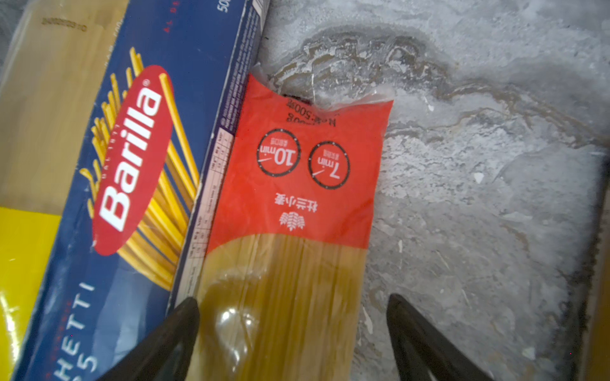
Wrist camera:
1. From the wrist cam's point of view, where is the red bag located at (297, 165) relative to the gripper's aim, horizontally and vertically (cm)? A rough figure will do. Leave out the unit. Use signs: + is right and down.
[0, -5]
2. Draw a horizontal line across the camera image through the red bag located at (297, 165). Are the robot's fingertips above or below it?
below
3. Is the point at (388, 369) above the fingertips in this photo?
no
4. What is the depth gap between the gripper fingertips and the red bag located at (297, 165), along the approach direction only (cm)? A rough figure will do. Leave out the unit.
3
